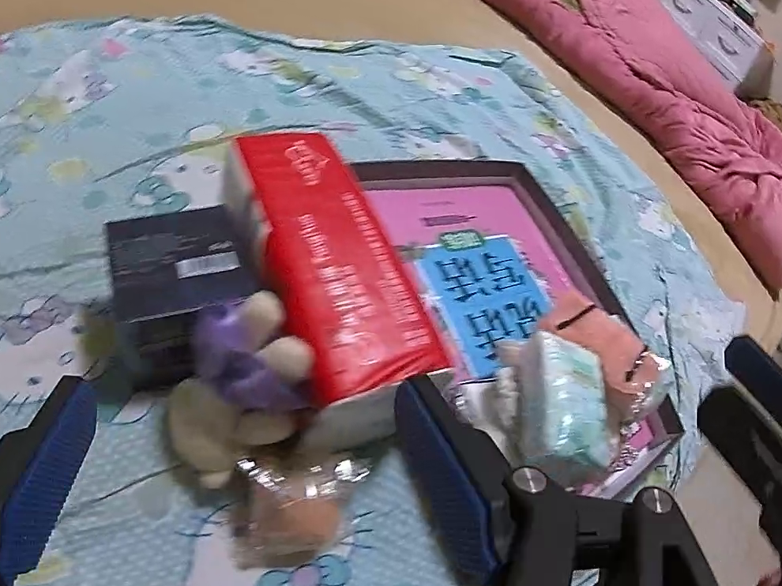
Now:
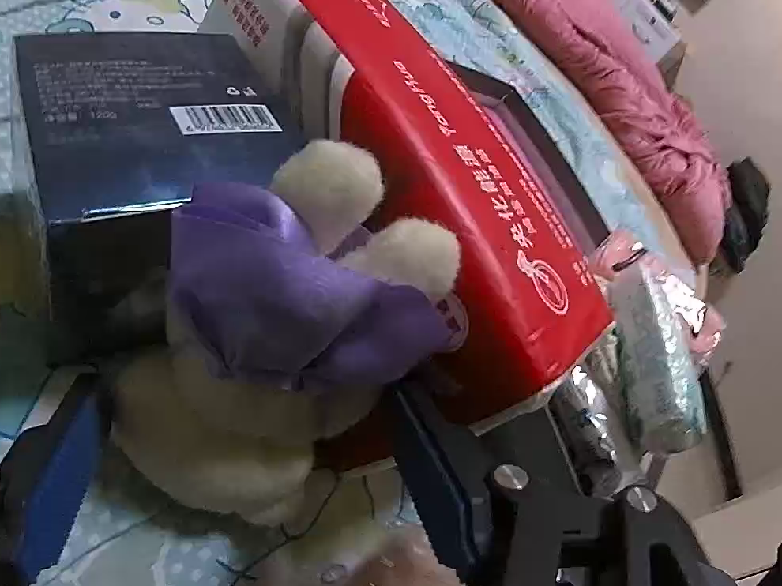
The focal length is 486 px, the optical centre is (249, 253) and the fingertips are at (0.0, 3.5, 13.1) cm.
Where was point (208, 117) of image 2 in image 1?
[199, 265]
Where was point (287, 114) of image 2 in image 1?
[244, 255]
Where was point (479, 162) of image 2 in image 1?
[340, 275]
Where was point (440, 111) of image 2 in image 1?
[326, 245]
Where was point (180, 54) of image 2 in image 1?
[190, 226]
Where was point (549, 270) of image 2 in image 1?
[370, 338]
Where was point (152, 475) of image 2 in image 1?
[177, 445]
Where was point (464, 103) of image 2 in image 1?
[354, 233]
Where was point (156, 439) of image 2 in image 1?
[182, 428]
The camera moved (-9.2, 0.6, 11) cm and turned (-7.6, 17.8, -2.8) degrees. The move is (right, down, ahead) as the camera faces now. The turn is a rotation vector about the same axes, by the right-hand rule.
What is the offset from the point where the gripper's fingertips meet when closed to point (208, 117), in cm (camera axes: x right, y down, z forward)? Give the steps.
Same point in image 1: (199, 265)
Lens distortion: small
Corrected for the turn = (199, 265) rotated by (7.6, -17.8, 2.8) degrees = (36, 191)
Parallax in x = 36 - 208 = -172 px
Pixels from centre = 36 - 249 = -213 px
Depth = (focal length * move right - pixels from centre * move ahead) / parallax = (486 * (-9.2) - (-213) * 11) / (-172) = (-4471.2 - (-2343)) / (-172) = -2128.2 / (-172) = 12.4 cm
Right of the camera = (x - centre x) * depth / focal length = (208 - 249) * 12.4 / 486 = -1.0 cm
Down from the camera = (y - centre y) * depth / focal length = (117 - 253) * 12.4 / 486 = -3.5 cm
Offset = (right, down, depth) - fingertips = (-1.0, -3.5, 12.4) - (0.0, 3.5, 13.1) = (-1.0, -7.0, -0.7) cm
If I closed now, would that point be between the fingertips? no
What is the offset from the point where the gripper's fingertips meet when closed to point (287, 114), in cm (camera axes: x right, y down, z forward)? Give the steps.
Same point in image 1: (244, 255)
Lens distortion: small
Corrected for the turn = (244, 255) rotated by (7.6, -17.8, 2.8) degrees = (88, 184)
Parallax in x = 88 - 287 = -199 px
Pixels from centre = 88 - 249 = -161 px
Depth = (focal length * move right - pixels from centre * move ahead) / parallax = (486 * (-9.2) - (-161) * 11) / (-199) = (-4471.2 - (-1771)) / (-199) = -2700.2 / (-199) = 13.6 cm
Right of the camera = (x - centre x) * depth / focal length = (287 - 249) * 13.6 / 486 = 1.1 cm
Down from the camera = (y - centre y) * depth / focal length = (114 - 253) * 13.6 / 486 = -3.9 cm
Offset = (right, down, depth) - fingertips = (1.1, -3.9, 13.6) - (0.0, 3.5, 13.1) = (1.1, -7.4, 0.5) cm
If I closed now, would that point be between the fingertips? no
